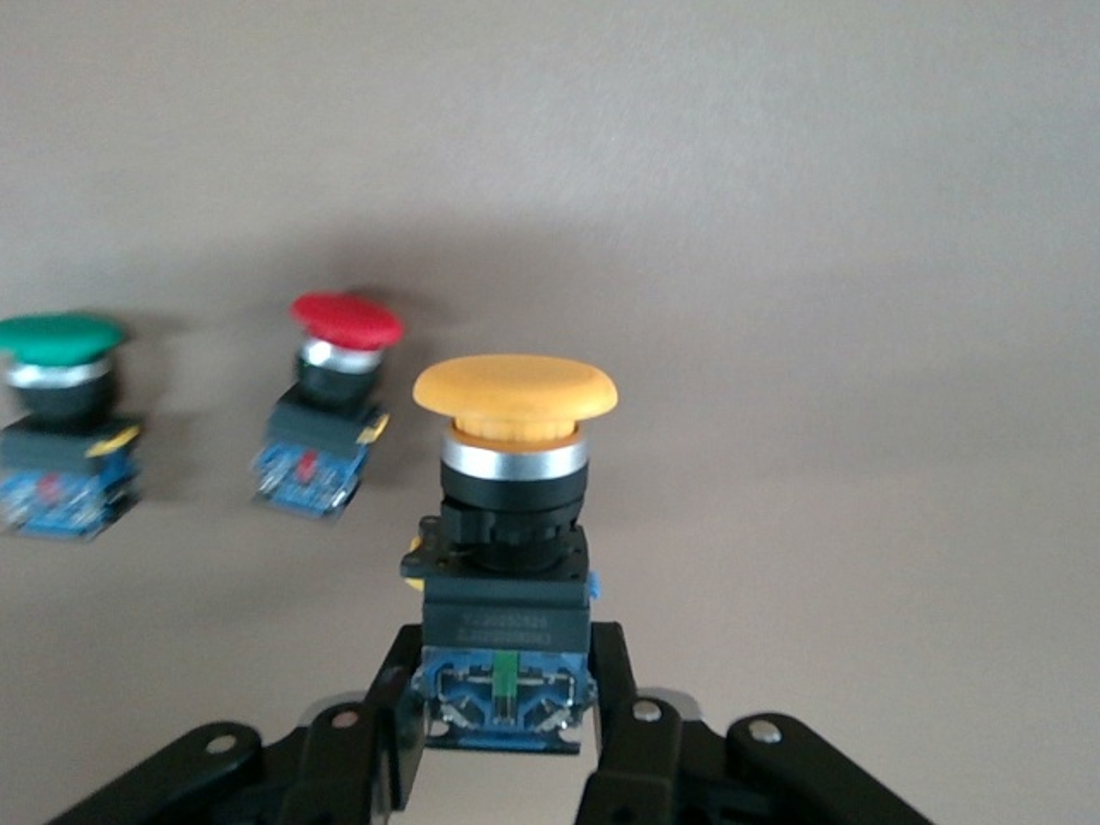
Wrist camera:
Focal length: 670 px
In this image, the depth of the yellow button at <525, 399> is roughly 127 millimeters.
The longest measurement of the red button at <341, 318> is around 38 millimeters.
